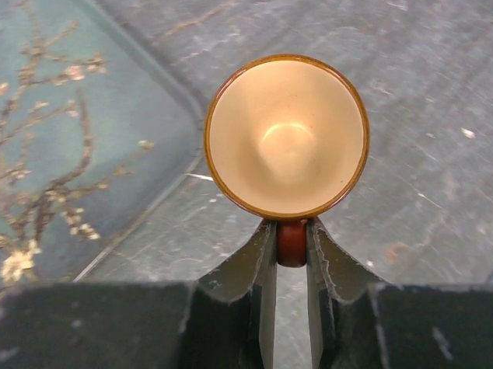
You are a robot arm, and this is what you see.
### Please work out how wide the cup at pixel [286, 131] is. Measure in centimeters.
6.2cm.

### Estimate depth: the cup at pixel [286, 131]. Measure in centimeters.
13.1cm.

